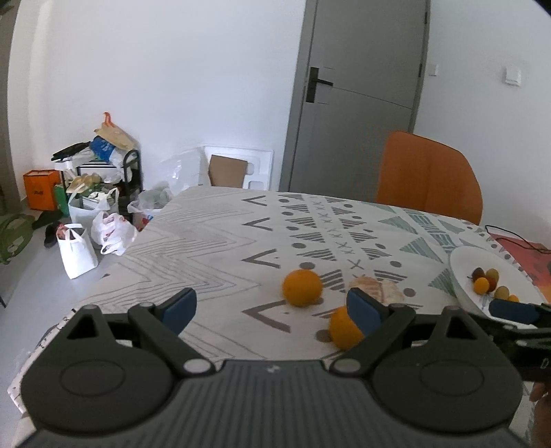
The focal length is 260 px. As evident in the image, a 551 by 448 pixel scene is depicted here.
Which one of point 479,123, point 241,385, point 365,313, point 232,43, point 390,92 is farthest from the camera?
point 390,92

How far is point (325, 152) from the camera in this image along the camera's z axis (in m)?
1.603

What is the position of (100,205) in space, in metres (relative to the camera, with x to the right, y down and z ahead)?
(-1.000, -0.147, 1.228)

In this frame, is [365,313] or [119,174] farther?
[119,174]

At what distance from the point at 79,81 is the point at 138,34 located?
569 millimetres

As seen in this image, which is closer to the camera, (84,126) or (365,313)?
(365,313)

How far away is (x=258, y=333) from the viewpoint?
0.207 meters

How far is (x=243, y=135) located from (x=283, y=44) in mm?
645

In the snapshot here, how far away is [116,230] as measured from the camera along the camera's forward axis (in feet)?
3.950

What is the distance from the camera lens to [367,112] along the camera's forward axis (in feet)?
4.836

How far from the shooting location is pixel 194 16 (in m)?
1.120

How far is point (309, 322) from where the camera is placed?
226mm

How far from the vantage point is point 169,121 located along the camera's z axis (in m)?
1.464

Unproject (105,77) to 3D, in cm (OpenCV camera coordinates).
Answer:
(-116.6, -105.5, 124.6)

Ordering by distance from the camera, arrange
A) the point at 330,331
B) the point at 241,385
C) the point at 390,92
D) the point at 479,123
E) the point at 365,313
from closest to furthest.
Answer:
the point at 241,385 < the point at 365,313 < the point at 330,331 < the point at 479,123 < the point at 390,92

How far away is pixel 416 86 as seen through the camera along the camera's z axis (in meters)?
1.362

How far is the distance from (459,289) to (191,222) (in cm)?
36.4

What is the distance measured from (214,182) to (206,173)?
93 mm

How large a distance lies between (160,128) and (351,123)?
124.4cm

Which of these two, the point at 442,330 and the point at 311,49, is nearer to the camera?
the point at 442,330

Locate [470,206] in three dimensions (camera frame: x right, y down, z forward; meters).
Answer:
(0.690, -0.083, 0.704)

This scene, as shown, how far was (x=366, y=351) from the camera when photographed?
0.066 m

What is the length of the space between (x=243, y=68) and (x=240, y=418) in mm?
1652
